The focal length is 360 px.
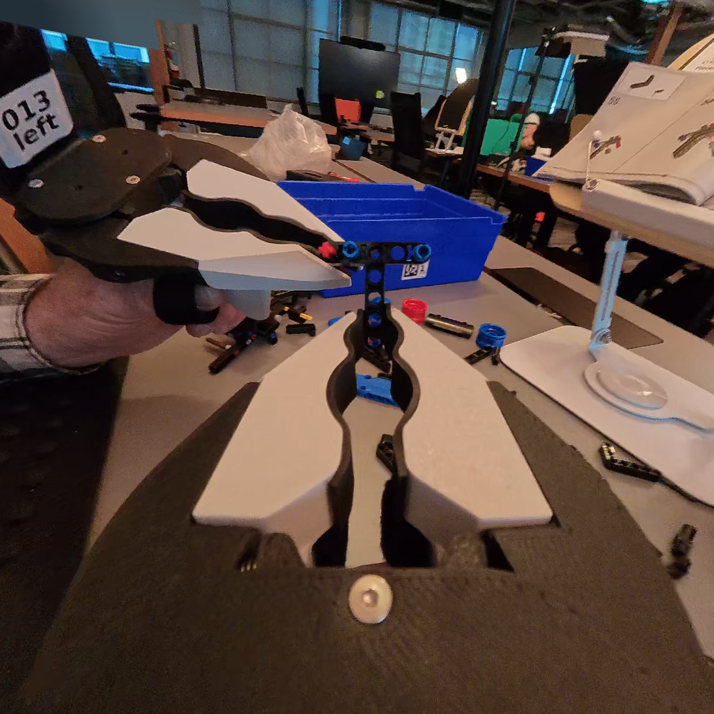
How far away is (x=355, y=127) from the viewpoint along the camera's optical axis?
14.598ft

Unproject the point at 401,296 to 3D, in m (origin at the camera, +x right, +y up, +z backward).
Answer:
(0.062, 0.085, -0.501)

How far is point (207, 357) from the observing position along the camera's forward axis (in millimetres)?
355

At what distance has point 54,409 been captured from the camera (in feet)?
0.854

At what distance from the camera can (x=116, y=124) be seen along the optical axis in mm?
1877

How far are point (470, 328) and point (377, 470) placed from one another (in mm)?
228

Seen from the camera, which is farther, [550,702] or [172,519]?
[172,519]

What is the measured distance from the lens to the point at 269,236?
179 mm

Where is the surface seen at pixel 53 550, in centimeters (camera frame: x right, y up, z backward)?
(-15.1, -9.6, -19.3)

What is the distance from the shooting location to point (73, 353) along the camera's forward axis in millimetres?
258

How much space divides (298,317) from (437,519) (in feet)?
1.077

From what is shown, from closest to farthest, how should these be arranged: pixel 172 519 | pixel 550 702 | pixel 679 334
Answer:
pixel 550 702, pixel 172 519, pixel 679 334

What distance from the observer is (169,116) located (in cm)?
152.8

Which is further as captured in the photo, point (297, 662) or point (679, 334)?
point (679, 334)

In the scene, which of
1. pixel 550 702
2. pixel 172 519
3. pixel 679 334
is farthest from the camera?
pixel 679 334

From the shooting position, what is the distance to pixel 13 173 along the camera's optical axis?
0.566ft

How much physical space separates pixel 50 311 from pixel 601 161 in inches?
18.14

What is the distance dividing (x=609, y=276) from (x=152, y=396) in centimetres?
44.0

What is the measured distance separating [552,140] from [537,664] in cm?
295.8

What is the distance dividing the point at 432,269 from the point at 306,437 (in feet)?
1.564

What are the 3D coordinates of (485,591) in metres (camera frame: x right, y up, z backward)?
(0.018, -0.032, -0.050)

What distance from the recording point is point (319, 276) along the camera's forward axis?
0.529 ft

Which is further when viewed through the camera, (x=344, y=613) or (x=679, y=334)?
(x=679, y=334)
